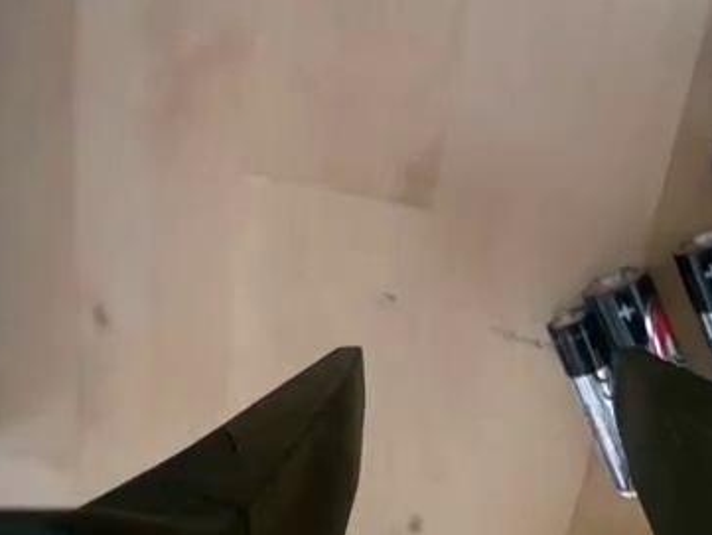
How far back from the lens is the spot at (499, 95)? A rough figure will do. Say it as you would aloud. thirteen centimetres
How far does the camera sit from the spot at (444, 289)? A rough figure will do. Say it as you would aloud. fourteen centimetres
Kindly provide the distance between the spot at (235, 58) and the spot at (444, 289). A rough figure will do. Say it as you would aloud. seven centimetres
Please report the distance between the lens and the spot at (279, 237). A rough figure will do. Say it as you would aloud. fifteen centimetres
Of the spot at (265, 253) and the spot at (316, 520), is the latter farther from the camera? no
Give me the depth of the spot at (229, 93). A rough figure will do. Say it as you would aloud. fifteen centimetres
